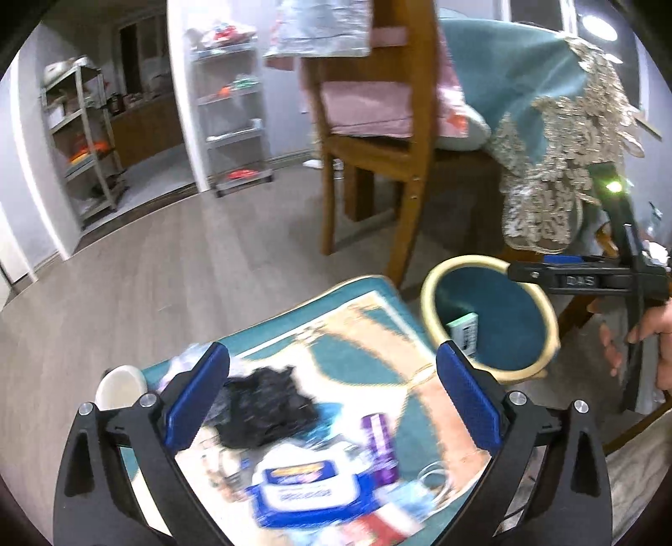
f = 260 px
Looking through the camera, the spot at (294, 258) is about 0.876 meters away.
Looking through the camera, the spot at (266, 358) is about 0.350 meters away.
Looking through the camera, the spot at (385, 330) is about 0.376 meters away.
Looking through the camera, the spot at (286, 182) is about 1.370 meters away.
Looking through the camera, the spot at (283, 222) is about 1.056 meters away.
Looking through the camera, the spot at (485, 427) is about 0.062 meters away.
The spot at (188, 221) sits 1.127 meters from the camera.
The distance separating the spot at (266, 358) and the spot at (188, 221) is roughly 1.070 meters.
